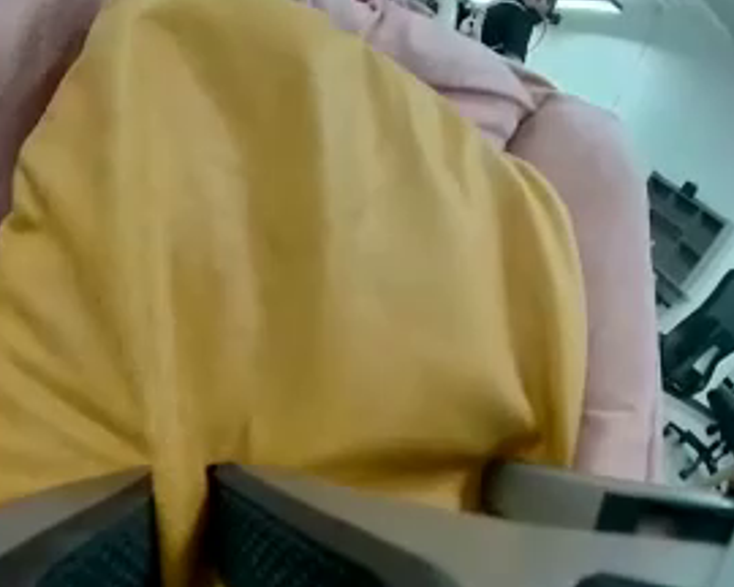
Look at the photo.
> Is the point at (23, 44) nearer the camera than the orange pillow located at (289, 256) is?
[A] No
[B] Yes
[A] No
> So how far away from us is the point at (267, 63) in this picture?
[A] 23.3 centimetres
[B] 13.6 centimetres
[B] 13.6 centimetres
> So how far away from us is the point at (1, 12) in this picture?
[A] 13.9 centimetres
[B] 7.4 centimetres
[A] 13.9 centimetres
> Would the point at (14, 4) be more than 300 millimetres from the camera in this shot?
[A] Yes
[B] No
[B] No
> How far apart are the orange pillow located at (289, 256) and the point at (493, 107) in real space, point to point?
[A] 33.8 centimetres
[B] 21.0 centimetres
[A] 33.8 centimetres
